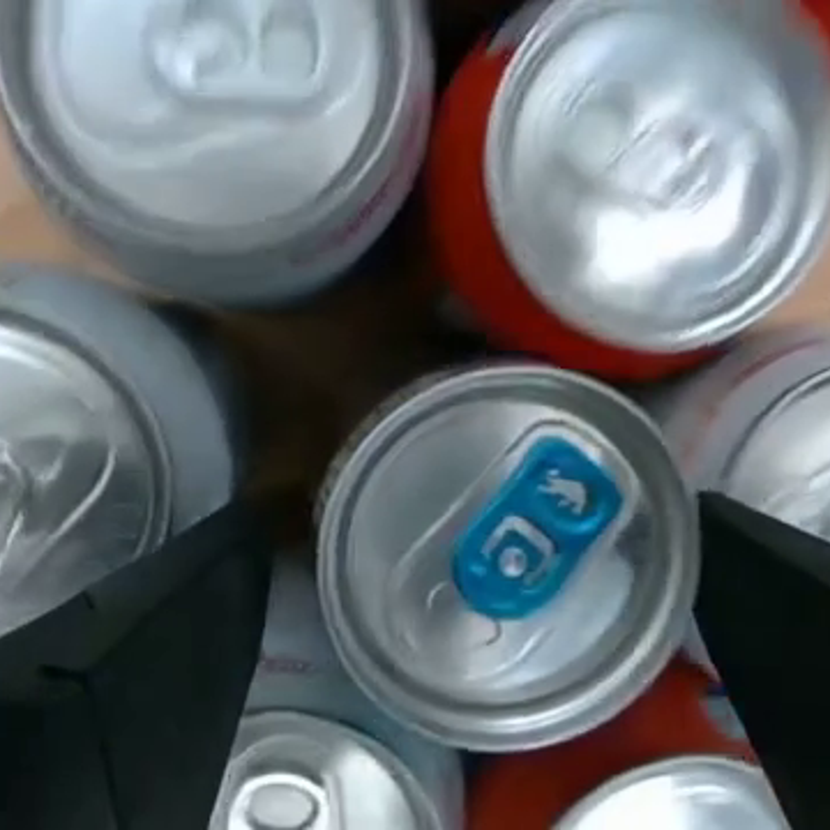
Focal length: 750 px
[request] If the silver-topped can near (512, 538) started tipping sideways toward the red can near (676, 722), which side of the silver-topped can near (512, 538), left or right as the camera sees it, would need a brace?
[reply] right
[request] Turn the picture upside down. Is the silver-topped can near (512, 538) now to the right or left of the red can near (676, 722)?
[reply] right
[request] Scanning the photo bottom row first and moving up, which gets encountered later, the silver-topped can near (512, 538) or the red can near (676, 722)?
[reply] the silver-topped can
